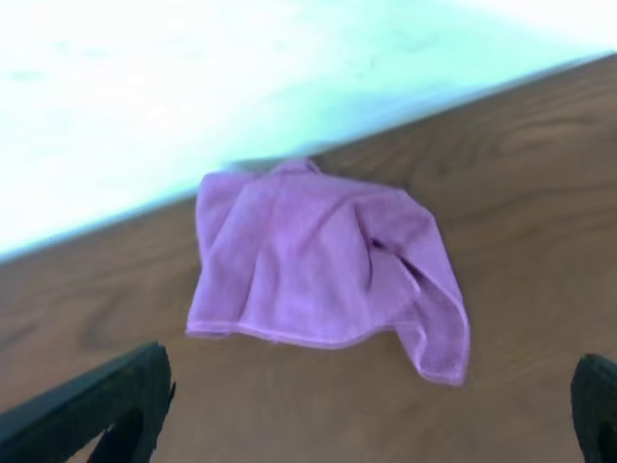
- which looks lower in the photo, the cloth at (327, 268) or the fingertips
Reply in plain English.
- In the photo, the fingertips appear lower than the cloth at (327, 268).
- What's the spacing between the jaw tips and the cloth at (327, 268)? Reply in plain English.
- From the fingertips, the distance to the cloth at (327, 268) comes to 9.0 in.
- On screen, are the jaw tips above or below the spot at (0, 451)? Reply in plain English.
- In the frame, the jaw tips are above the spot at (0, 451).
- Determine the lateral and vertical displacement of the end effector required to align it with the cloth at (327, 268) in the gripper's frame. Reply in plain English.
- To center the cloth at (327, 268) on the tool axis, the gripper moves 1.4 in left and 3.5 in down.
